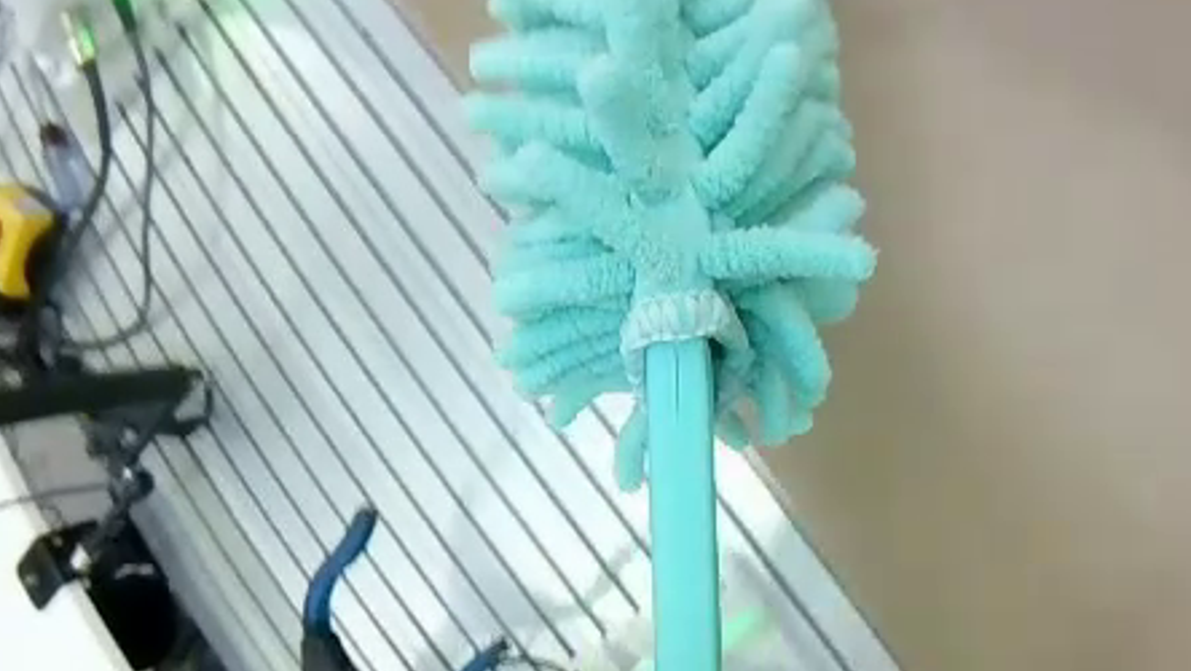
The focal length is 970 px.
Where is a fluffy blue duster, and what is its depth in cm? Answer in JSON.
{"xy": [655, 100], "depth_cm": 12.9}
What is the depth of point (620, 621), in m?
0.61
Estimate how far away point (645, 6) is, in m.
0.13
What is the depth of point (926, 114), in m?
0.38
